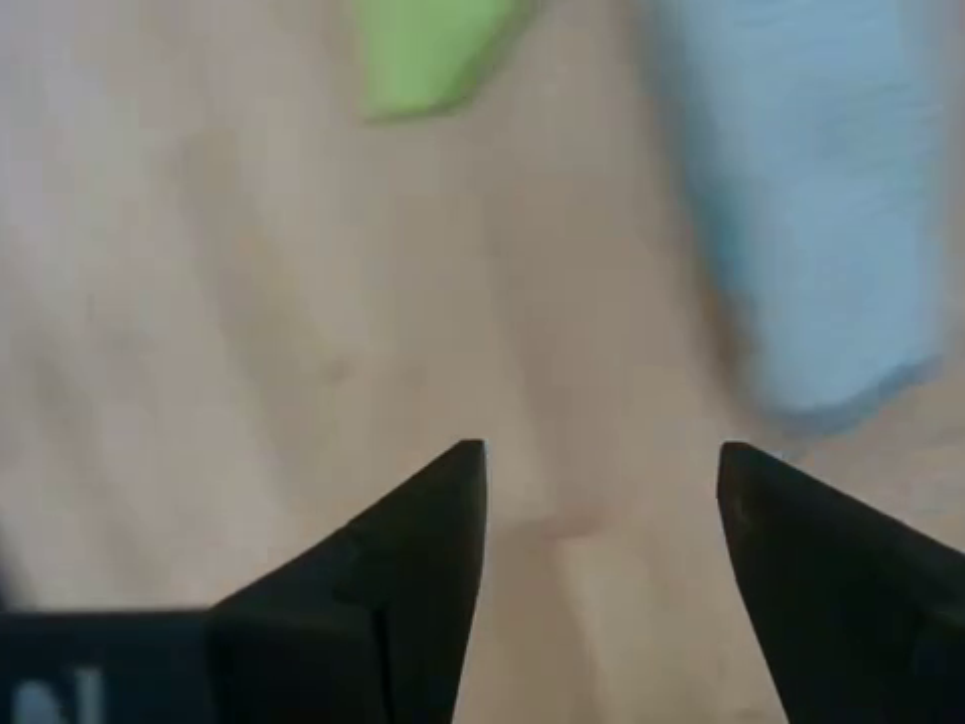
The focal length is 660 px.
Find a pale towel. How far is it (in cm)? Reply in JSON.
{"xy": [821, 202], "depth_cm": 22.5}
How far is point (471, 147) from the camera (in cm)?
29.9
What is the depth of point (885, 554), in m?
0.07
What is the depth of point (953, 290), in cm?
29.7
